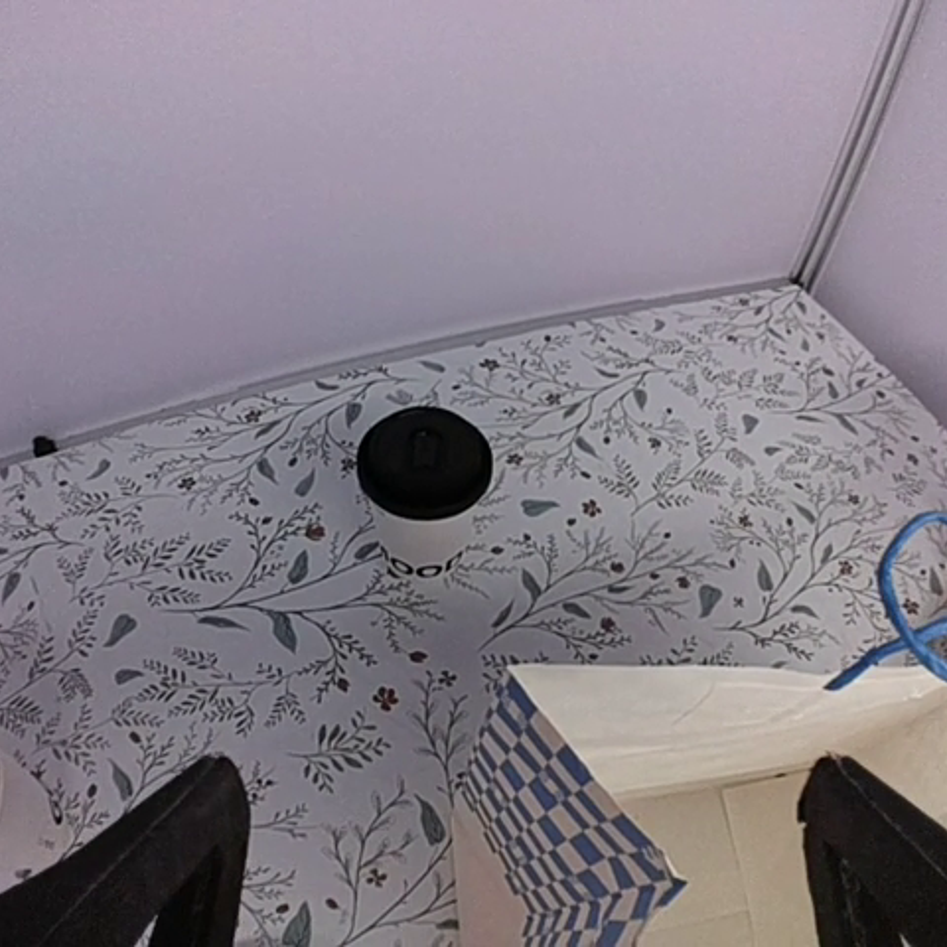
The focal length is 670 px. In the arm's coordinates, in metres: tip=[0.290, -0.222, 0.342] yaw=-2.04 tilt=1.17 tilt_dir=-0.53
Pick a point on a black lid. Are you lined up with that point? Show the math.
Black lid: pixel (425, 464)
Going straight down, the gripper lands at: (440, 913)
Offset right in the picture ≈ -0.030 m
Offset up in the picture ≈ 0.255 m
Picture right, in the arm's axes = (cos(yaw), sin(yaw)) = (cos(-2.04), sin(-2.04)) = (-0.452, -0.892)
Picture up, in the arm's axes = (-sin(yaw), cos(yaw)) = (0.892, -0.452)
Move = offset right × picture right + offset up × picture up = -0.030 × (-0.452, -0.892) + 0.255 × (0.892, -0.452) = (0.241, -0.088) m
New position = tip + move = (0.290, -0.222) + (0.241, -0.088) = (0.531, -0.310) m
Distance to move = √(0.241² + (-0.088)²) = 0.257 m
Lined up (within 0.02 m)? 0.257 ≥ 0.02, so no
